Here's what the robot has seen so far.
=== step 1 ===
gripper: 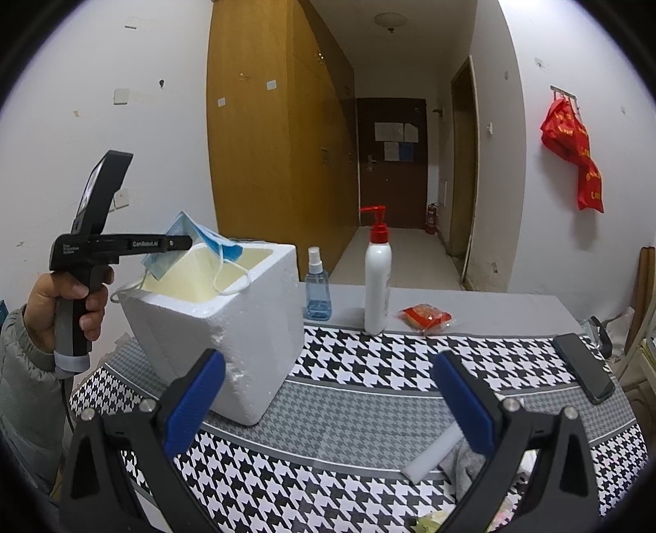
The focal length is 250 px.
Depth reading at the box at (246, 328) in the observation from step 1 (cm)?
22.5 centimeters
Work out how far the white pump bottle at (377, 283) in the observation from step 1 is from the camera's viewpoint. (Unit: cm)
35.8 centimeters
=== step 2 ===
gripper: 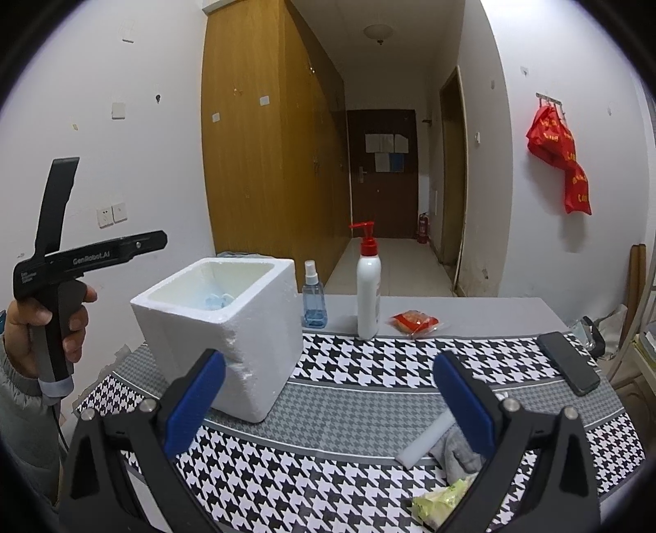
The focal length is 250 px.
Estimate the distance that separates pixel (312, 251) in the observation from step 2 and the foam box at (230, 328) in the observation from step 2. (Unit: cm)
177.8 centimeters
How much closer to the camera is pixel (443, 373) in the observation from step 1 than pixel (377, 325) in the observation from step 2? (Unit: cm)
34.2 centimeters
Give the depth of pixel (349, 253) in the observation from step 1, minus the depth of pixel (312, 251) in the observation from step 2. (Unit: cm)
91.7 centimeters
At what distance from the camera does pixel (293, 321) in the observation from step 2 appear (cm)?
36.4 centimeters
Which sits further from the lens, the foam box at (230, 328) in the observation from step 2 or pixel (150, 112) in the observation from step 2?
pixel (150, 112) in the observation from step 2
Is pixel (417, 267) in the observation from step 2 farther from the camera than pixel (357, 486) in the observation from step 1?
yes
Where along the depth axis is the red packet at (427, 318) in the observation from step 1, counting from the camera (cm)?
39.0 centimeters
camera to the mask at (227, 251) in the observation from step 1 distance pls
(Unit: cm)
25.4 centimeters
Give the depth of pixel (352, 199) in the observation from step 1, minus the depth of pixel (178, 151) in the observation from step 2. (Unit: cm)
207.7 centimeters
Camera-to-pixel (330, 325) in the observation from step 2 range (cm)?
48.6 centimeters
